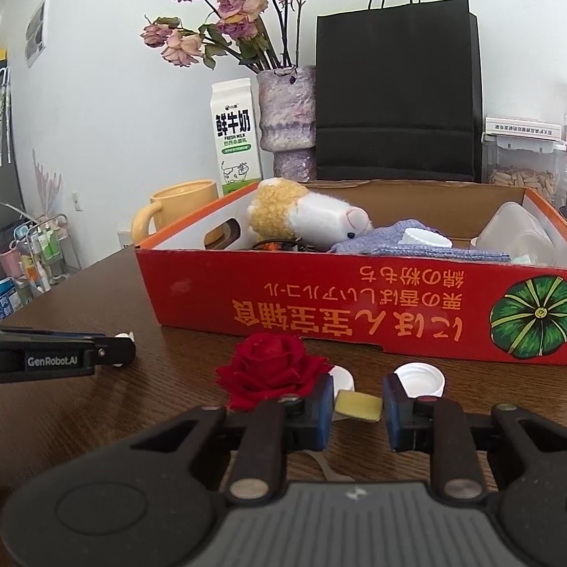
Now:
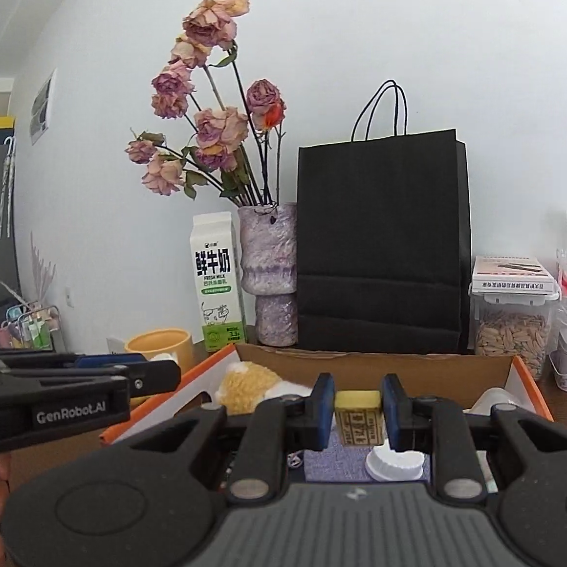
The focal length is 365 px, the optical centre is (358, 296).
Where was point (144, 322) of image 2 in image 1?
hidden
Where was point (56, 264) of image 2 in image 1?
[62, 173]
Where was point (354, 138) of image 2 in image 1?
[370, 6]
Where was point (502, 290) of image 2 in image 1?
[513, 133]
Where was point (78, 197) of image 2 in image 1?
[83, 102]
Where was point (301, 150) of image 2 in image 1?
[320, 18]
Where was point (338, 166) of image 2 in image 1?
[355, 30]
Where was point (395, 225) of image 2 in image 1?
[411, 78]
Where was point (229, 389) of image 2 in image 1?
[263, 199]
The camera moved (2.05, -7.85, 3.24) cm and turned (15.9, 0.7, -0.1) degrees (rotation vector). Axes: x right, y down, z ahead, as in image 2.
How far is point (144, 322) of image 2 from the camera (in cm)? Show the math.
In image 1: hidden, so can't triangulate
Depth ≈ 97.0 cm
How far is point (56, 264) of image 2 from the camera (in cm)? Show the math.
In image 1: (62, 173)
Lens distortion: too large to triangulate
Depth ≈ 126.6 cm
